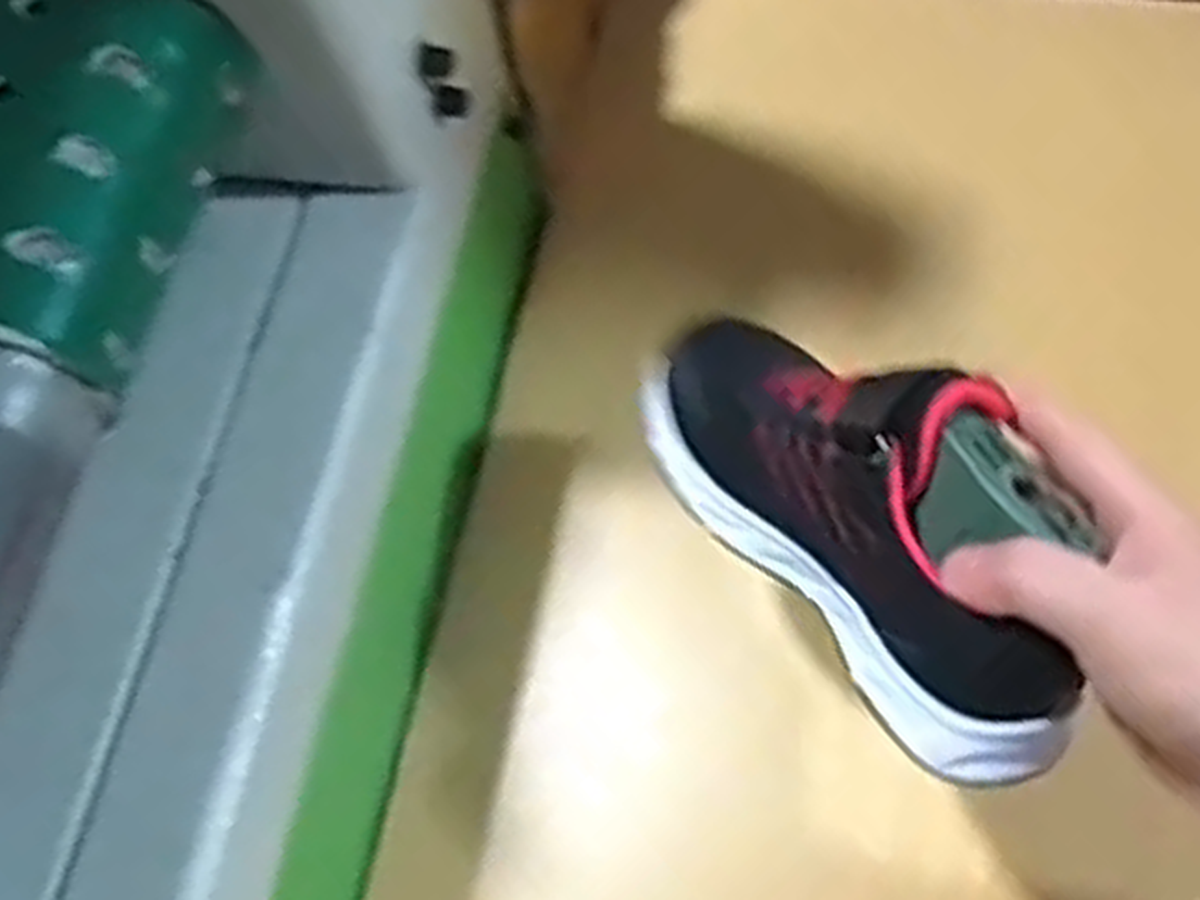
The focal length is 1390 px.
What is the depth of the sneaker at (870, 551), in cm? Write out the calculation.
Edge pixels: (692, 326), (1069, 744)
Physical size across the line of sight ≈ 19.5 cm
Size in the image = √((1069 − 692)² + (744 − 326)²) = 563 px
Distance = focal length × physical size / size in the image = 1390 × 19.5 / 563 = 48.1 cm
